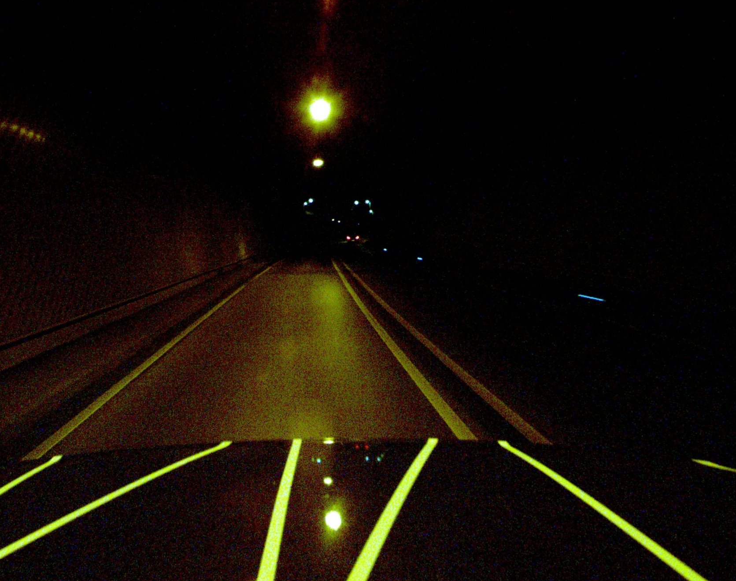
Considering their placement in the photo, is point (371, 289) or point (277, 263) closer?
point (371, 289)

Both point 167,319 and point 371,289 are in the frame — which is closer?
point 167,319

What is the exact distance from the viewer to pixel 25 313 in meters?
4.24

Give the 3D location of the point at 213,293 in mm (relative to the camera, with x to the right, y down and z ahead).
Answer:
(-4220, 108, 10448)

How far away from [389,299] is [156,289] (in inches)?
205

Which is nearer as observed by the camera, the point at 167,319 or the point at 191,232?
the point at 167,319

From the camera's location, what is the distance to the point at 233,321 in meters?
7.73

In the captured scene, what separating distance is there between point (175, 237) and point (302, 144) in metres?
5.64

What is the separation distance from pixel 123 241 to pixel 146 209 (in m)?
1.39

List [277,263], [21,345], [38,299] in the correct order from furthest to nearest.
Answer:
[277,263] > [38,299] > [21,345]

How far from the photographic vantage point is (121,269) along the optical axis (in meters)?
6.63

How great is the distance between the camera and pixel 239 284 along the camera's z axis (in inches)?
512

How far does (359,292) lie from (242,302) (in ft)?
10.0

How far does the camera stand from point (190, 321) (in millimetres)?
7650

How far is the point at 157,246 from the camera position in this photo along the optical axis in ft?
27.3

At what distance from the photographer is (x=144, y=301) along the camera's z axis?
7.62 metres

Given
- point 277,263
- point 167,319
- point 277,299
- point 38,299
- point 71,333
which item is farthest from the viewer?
point 277,263

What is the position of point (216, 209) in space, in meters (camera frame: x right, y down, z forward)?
(-5.64, -2.97, 13.98)

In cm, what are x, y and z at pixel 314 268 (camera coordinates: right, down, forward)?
(-241, -97, 1740)

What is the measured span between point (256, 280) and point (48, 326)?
9.69m

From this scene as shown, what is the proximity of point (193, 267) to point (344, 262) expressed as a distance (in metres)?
10.0

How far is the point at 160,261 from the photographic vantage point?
27.9ft

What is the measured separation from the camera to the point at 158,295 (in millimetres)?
8329
